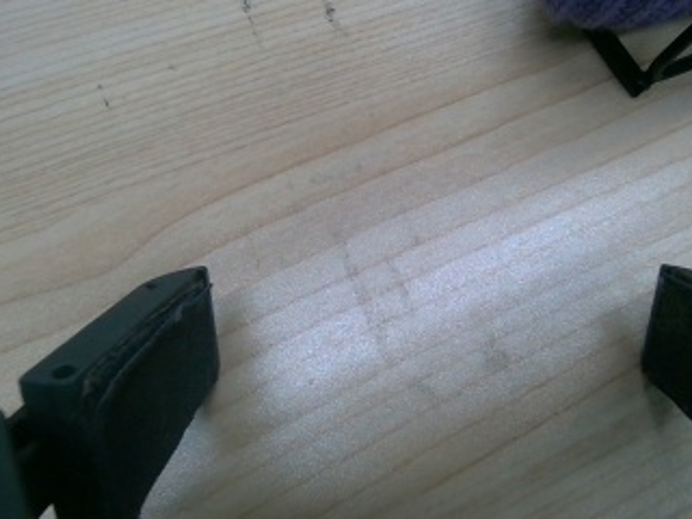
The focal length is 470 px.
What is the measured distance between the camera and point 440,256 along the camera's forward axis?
0.349ft

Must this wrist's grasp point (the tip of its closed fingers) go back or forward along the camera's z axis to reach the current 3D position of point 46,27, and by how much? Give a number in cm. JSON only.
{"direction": "forward", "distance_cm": 2.5}

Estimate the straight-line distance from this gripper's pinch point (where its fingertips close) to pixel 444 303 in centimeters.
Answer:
1.1

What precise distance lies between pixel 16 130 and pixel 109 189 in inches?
1.27

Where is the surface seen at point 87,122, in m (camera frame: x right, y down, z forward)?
(-0.067, -0.036, 0.126)

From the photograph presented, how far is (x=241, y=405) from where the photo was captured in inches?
3.94

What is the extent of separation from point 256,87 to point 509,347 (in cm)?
9.1

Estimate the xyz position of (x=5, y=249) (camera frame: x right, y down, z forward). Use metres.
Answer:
(-0.080, -0.002, 0.117)

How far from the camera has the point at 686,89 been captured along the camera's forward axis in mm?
115

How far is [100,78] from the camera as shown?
0.428 ft

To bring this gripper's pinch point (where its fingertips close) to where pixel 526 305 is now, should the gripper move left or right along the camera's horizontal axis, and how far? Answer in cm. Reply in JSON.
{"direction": "right", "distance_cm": 2.2}

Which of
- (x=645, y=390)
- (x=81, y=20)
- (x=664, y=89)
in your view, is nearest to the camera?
(x=645, y=390)

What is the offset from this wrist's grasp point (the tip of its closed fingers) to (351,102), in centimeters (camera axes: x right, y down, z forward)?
(-1.7, -4.8, 0.9)

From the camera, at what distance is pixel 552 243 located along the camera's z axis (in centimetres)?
10.5

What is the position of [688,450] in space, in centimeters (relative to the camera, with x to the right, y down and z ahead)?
(6.9, 3.8, 8.8)

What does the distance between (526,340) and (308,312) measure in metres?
0.048

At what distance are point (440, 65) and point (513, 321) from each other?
7.0cm

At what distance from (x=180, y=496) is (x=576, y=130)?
12.2 centimetres

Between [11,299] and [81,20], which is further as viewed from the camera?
[81,20]

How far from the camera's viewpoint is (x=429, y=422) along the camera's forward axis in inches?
3.74

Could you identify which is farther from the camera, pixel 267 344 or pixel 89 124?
pixel 89 124

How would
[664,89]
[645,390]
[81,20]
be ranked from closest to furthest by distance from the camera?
[645,390] < [664,89] < [81,20]

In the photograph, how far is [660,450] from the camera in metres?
0.089

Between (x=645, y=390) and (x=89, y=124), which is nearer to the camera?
(x=645, y=390)

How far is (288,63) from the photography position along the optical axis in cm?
12.7

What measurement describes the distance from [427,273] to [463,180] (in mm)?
25

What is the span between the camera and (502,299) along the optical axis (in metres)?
0.102
